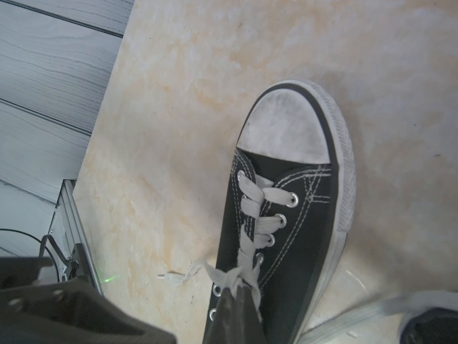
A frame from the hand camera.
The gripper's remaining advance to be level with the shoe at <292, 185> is four centimetres.
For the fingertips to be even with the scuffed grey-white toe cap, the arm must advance six centimetres.
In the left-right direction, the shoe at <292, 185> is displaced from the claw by three centimetres right.
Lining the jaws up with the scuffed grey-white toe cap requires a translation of three centimetres right and five centimetres up.
